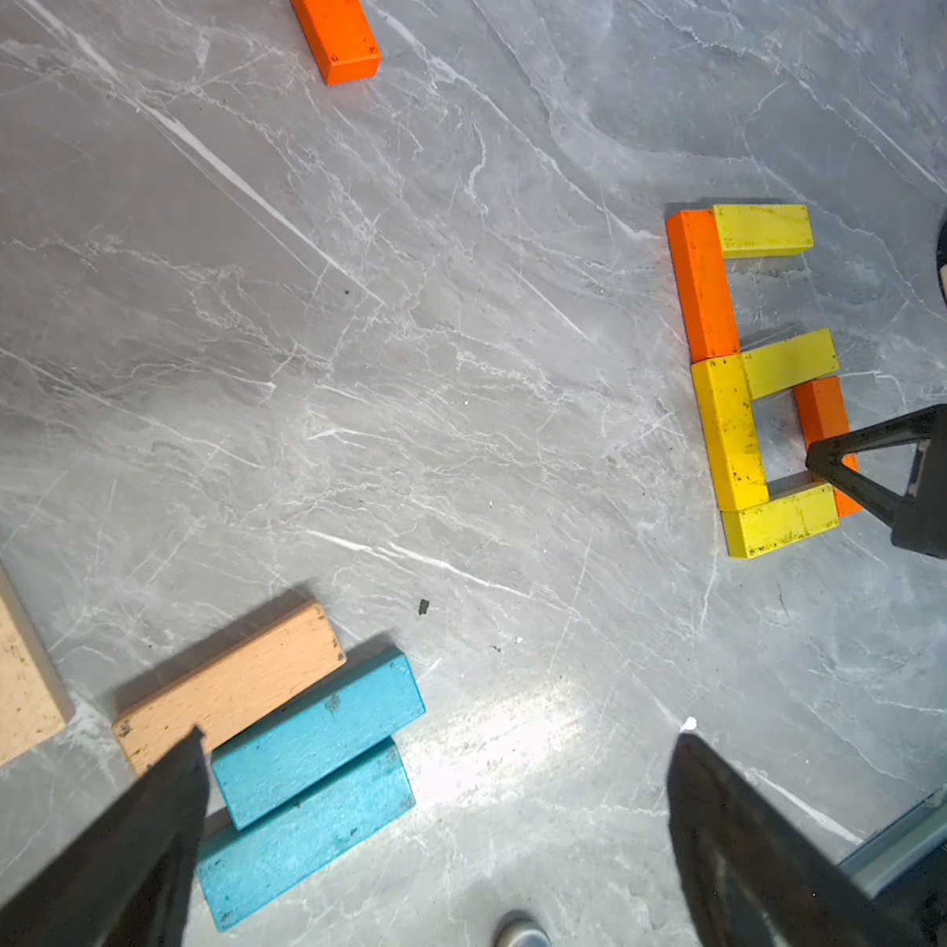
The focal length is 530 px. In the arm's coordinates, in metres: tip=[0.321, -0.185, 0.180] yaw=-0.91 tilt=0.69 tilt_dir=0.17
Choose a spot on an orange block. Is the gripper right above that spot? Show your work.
Orange block: at (693, 225)
Spot straight below the gripper: (319, 631)
Gap right in the image ≈ 0.226 m
Gap up in the image ≈ 0.222 m
Image right, in the arm's axes = (cos(yaw), sin(yaw)) = (cos(-0.91), sin(-0.91)) = (0.614, -0.790)
Image up, in the arm's axes = (-sin(yaw), cos(yaw)) = (0.790, 0.614)
Move = gap right × image right + gap up × image up = 0.226 × (0.614, -0.790) + 0.222 × (0.790, 0.614) = (0.314, -0.042) m
Goal = tip + move = (0.321, -0.185) + (0.314, -0.042) = (0.635, -0.227) m
Length of the move = √(0.314² + (-0.042)²) = 0.317 m
Lined up (within 0.02 m)? 0.317 ≥ 0.02, so no
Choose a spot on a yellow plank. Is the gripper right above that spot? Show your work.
Yellow plank: at (724, 402)
Spot straight below the gripper: (319, 631)
Gap right in the image ≈ 0.247 m
Gap up in the image ≈ 0.117 m
Image right, in the arm's axes = (cos(yaw), sin(yaw)) = (cos(-0.91), sin(-0.91)) = (0.614, -0.790)
Image up, in the arm's axes = (-sin(yaw), cos(yaw)) = (0.790, 0.614)
Move = gap right × image right + gap up × image up = 0.247 × (0.614, -0.790) + 0.117 × (0.790, 0.614) = (0.244, -0.123) m
Goal = tip + move = (0.321, -0.185) + (0.244, -0.123) = (0.565, -0.308) m
Length of the move = √(0.244² + (-0.123)²) = 0.273 m
Lined up (within 0.02 m)? 0.273 ≥ 0.02, so no
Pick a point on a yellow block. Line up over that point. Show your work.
Yellow block: at (756, 228)
Spot straight below the gripper: (319, 631)
Gap right in the image ≈ 0.281 m
Gap up in the image ≈ 0.231 m
Image right, in the arm's axes = (cos(yaw), sin(yaw)) = (cos(-0.91), sin(-0.91)) = (0.614, -0.790)
Image up, in the arm's axes = (-sin(yaw), cos(yaw)) = (0.790, 0.614)
Move = gap right × image right + gap up × image up = 0.281 × (0.614, -0.790) + 0.231 × (0.790, 0.614) = (0.355, -0.080) m
Goal = tip + move = (0.321, -0.185) + (0.355, -0.080) = (0.676, -0.265) m
Length of the move = √(0.355² + (-0.080)²) = 0.364 m
Lined up before moving (within 0.02 m)? 0.364 ≥ 0.02, so no
